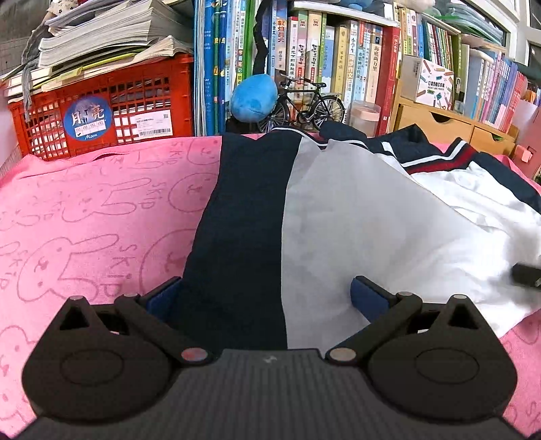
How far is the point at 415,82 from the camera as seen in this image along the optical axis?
1.209 ft

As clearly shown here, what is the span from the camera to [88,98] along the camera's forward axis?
0.934ft

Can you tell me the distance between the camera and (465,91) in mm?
412

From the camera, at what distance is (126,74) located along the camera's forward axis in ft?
0.91

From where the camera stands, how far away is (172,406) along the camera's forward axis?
3.9 centimetres

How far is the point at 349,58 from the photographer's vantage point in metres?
0.37

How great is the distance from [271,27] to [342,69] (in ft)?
0.50

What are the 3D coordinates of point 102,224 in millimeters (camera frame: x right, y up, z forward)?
(-150, -4, 190)

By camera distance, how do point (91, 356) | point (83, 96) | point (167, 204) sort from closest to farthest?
point (91, 356) → point (167, 204) → point (83, 96)

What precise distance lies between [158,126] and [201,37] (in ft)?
0.50

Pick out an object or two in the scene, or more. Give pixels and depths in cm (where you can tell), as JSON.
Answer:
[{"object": "navy sleeve panel", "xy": [243, 217]}, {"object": "red crate", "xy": [101, 108], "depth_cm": 30.2}, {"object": "model bicycle", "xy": [304, 105], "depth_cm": 39.7}, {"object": "pink rabbit-print cloth", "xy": [88, 217], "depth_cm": 19.8}, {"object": "blue plush", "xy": [254, 98], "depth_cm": 32.0}, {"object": "bookshelf", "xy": [338, 61], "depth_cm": 38.0}]

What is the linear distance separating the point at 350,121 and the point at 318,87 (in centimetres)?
8.6

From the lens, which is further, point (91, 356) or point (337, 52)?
point (337, 52)

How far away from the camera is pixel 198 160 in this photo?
0.970 ft

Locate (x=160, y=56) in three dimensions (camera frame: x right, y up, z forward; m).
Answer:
(-0.128, 0.191, 0.230)

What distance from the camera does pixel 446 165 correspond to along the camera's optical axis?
26.2cm

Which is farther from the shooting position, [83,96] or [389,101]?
[389,101]

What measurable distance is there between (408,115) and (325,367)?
19.10 inches
